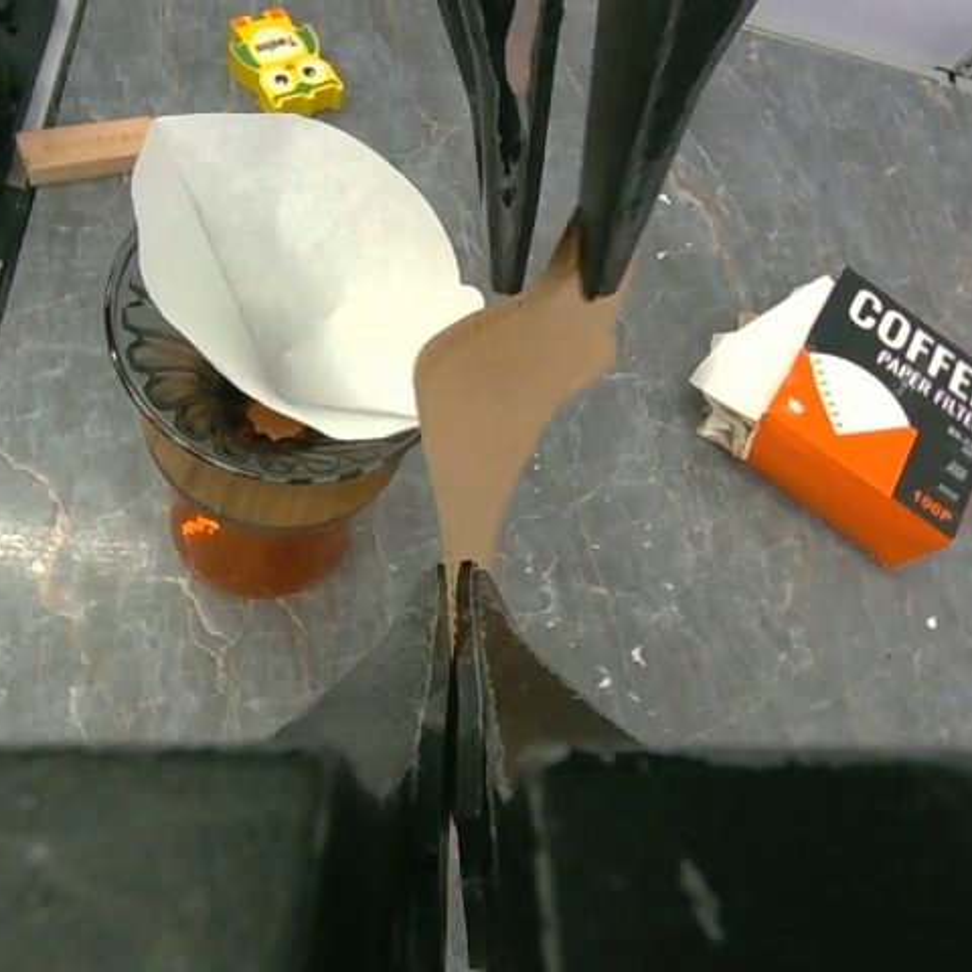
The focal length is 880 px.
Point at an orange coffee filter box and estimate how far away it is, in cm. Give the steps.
Position in the image: (853, 406)
Opposite edges: (742, 327), (970, 491)
Span in pixels = √((970 - 742)² + (491 - 327)²) = 281 px
True span ≈ 16.2 cm
Distance = focal length · true span / span in pixels = 880 · 16.2 / 281 = 50.7 cm
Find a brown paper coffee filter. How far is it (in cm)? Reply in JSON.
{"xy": [521, 355], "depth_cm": 15.2}
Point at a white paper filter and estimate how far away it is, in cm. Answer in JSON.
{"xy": [300, 262], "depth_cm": 28.9}
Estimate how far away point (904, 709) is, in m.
0.512
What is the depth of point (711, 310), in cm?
57.4
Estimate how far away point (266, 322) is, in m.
0.303
